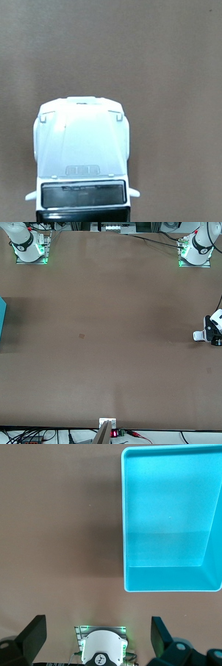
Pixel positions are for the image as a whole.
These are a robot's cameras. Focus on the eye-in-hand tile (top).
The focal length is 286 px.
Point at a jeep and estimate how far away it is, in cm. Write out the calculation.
Pixel: (80, 150)
Edge pixels: (36, 200), (129, 200)
Size in pixels = 129 - 36 = 93 px
True size ~ 4.3 cm
Depth = focal length * true size / size in pixels = 286 * 4.3 / 93 = 13.2 cm
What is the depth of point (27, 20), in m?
0.17
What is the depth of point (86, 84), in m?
0.18
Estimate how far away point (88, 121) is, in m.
0.14
